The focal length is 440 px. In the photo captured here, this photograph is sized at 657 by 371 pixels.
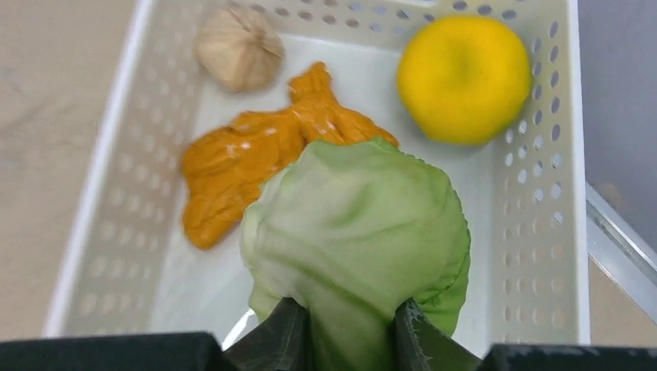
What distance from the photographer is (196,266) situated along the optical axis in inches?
9.81

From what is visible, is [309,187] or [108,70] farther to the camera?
[108,70]

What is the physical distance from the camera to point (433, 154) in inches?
10.70

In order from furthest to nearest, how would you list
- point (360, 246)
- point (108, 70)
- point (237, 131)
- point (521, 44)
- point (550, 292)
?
point (108, 70) > point (237, 131) > point (521, 44) > point (550, 292) > point (360, 246)

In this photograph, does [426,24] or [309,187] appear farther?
[426,24]

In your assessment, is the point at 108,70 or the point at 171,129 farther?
the point at 108,70

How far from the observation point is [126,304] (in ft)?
0.697

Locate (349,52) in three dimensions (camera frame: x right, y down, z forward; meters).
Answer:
(0.014, -0.088, 0.286)

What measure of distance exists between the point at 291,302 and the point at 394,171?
4.7 centimetres

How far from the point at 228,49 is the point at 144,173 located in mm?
81

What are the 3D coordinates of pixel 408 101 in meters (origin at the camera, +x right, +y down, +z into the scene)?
(0.045, -0.047, 0.240)

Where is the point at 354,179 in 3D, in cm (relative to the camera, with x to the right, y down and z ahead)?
(0.8, -0.2, 12.6)

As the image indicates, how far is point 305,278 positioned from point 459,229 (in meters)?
0.049

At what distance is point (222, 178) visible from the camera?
0.802ft

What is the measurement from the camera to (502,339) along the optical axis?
0.234m

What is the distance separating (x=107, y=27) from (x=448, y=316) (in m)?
0.274

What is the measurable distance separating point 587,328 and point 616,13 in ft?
0.618

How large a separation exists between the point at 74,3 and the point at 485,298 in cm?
31.8

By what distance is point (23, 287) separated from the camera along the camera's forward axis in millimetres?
246

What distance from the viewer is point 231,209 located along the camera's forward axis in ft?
0.788

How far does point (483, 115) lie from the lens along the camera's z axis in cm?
22.1

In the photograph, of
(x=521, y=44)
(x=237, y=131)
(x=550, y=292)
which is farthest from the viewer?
(x=237, y=131)

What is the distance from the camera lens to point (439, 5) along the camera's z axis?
0.796ft
